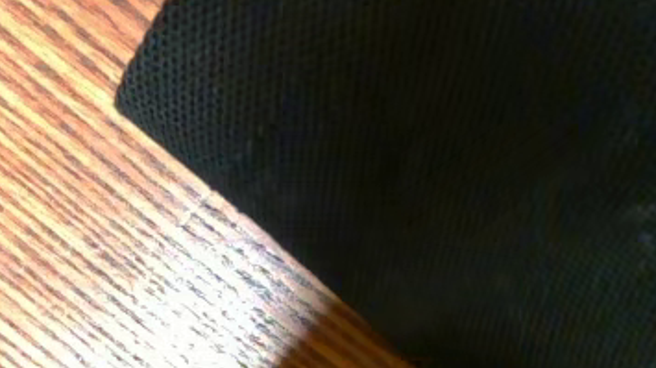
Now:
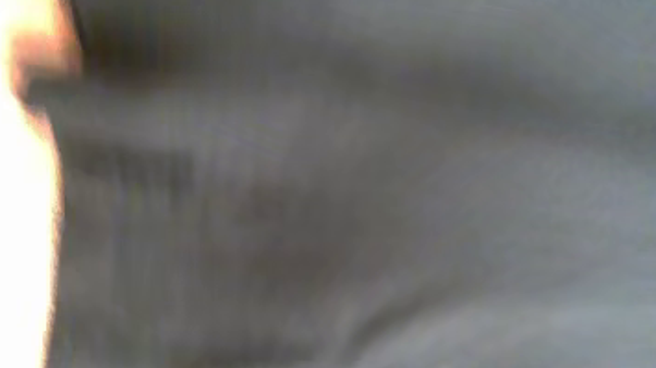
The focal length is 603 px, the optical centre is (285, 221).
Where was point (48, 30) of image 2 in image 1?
out of view
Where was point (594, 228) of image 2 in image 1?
out of view
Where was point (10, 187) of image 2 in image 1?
out of view
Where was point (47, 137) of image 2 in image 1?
out of view
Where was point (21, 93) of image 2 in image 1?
out of view
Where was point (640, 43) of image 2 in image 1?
out of view
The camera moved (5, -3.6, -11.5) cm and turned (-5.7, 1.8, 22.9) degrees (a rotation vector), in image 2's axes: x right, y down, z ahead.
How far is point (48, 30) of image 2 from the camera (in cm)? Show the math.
In image 1: out of view, so can't triangulate
Estimated depth ≈ 16.3 cm
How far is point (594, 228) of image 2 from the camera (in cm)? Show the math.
In image 1: out of view, so can't triangulate
Estimated depth ≈ 17.8 cm
